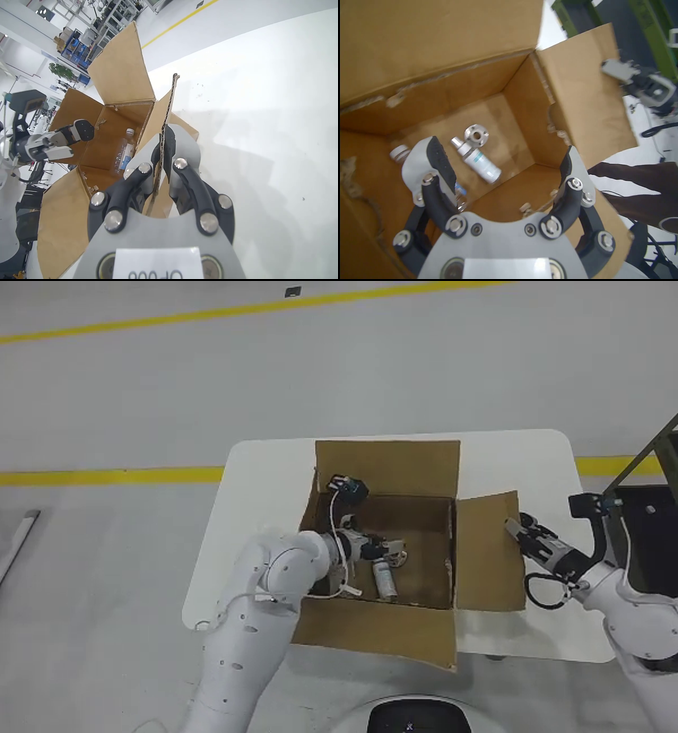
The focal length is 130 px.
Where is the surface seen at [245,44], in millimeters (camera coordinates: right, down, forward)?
(216, -239, 307)

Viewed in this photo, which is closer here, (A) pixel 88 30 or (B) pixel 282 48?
(B) pixel 282 48

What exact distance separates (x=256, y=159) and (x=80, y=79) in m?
6.551

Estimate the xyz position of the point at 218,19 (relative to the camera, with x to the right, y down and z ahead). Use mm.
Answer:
(626, -1325, 1316)

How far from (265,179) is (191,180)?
20.8cm

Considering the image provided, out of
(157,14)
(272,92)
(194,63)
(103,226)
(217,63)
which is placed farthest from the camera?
(157,14)

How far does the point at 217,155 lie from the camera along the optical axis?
0.273m

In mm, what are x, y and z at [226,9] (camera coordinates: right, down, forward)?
(708, -1403, 1268)

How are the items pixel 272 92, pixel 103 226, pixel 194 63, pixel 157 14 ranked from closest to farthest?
pixel 103 226 → pixel 272 92 → pixel 194 63 → pixel 157 14

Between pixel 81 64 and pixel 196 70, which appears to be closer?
pixel 196 70

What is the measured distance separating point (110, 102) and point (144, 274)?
373 mm

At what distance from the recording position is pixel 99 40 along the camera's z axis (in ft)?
13.601

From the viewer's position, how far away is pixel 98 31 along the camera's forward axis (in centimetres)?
409.4

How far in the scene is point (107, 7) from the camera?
3698 millimetres

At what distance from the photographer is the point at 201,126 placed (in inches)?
12.85

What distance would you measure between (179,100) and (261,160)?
285 mm

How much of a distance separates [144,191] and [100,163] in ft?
1.143

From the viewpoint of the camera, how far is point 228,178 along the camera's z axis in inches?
9.63

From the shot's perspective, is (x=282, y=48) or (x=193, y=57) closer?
(x=282, y=48)

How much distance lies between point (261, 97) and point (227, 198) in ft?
0.885

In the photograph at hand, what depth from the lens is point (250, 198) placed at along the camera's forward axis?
21.0 centimetres

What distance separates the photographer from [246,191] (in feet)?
0.712

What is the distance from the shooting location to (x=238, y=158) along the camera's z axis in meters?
0.243
